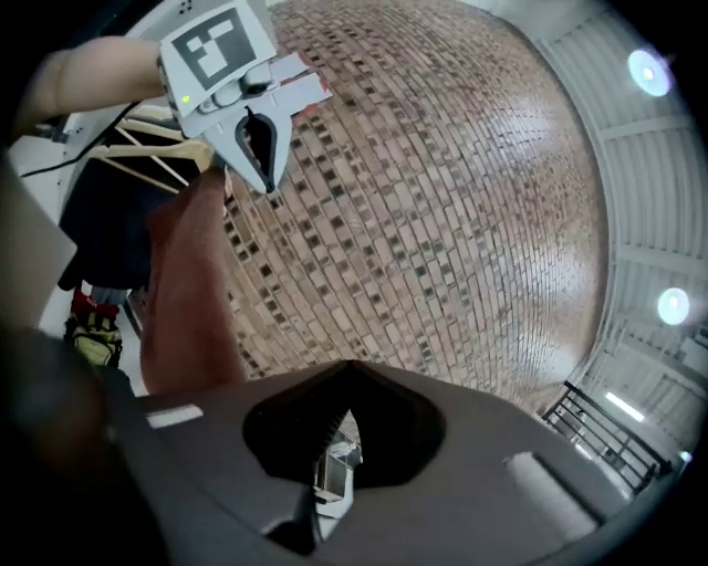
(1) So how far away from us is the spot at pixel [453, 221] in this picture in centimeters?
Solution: From the lens, the spot at pixel [453, 221] is about 67.3 cm away.
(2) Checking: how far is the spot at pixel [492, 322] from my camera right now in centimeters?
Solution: By my estimate, the spot at pixel [492, 322] is 79.3 cm from the camera.
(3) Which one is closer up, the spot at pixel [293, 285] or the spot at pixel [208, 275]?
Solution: In the comparison between the spot at pixel [293, 285] and the spot at pixel [208, 275], the closer to the camera is the spot at pixel [208, 275].
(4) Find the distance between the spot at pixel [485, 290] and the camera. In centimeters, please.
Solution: Looking through the camera, the spot at pixel [485, 290] is about 74.9 cm away.
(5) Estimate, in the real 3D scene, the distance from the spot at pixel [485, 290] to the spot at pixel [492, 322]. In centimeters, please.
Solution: The segment joining the spot at pixel [485, 290] and the spot at pixel [492, 322] has a length of 23.1 cm.
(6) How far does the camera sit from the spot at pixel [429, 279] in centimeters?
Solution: The range from the camera to the spot at pixel [429, 279] is 72.5 cm.
